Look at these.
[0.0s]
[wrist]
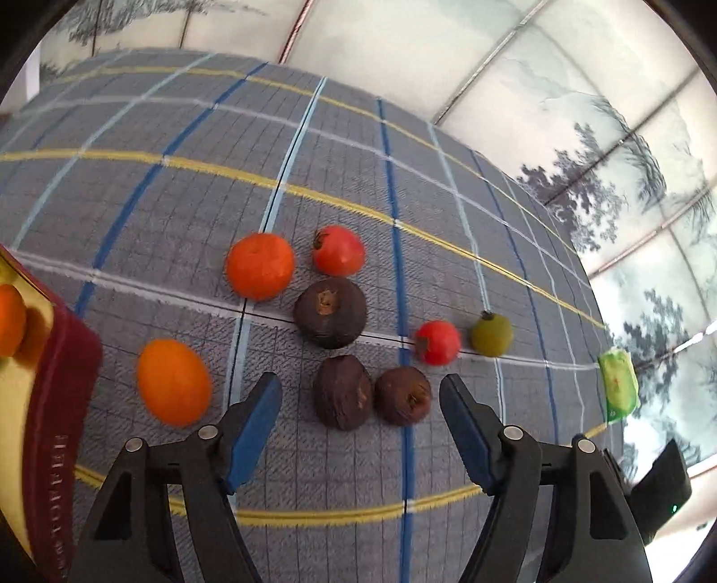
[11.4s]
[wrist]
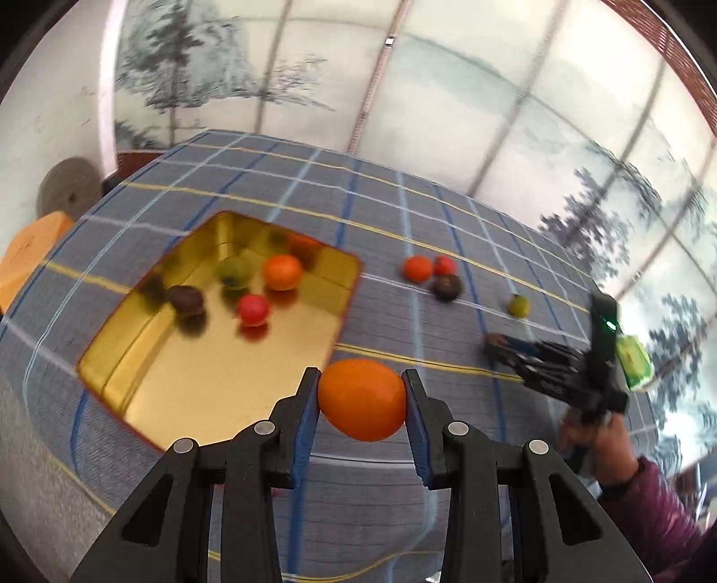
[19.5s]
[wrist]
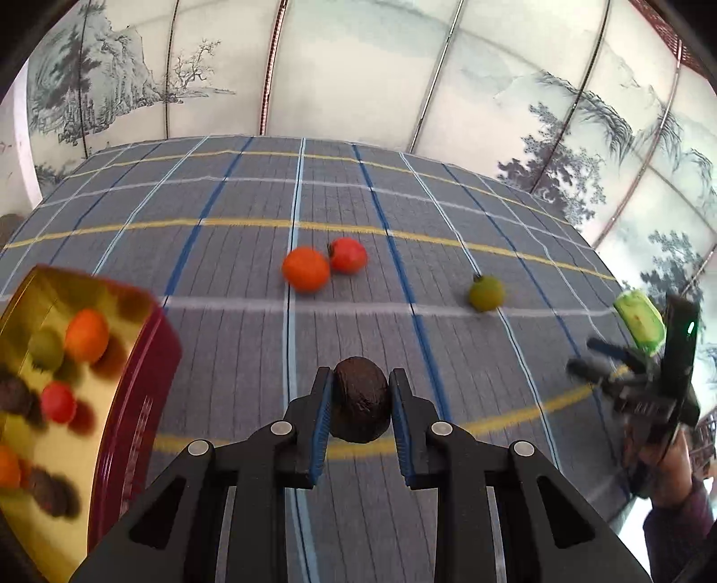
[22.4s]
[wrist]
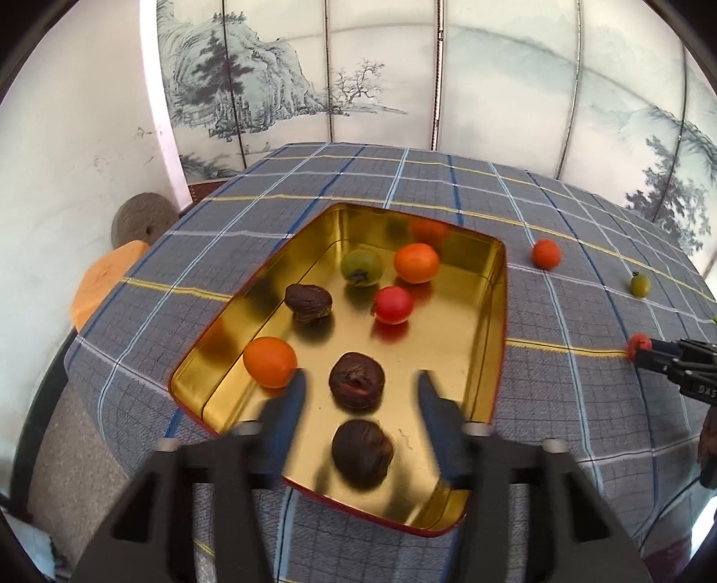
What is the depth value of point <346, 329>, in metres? 0.220
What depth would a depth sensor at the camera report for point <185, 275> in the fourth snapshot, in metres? 0.273
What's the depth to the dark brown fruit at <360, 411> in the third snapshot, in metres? 0.106
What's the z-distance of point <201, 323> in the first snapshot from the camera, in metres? 0.130
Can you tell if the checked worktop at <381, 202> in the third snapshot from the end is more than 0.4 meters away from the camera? yes
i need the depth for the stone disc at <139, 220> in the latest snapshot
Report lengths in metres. 1.082
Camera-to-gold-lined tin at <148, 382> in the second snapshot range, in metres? 0.176
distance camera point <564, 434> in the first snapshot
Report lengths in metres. 0.232
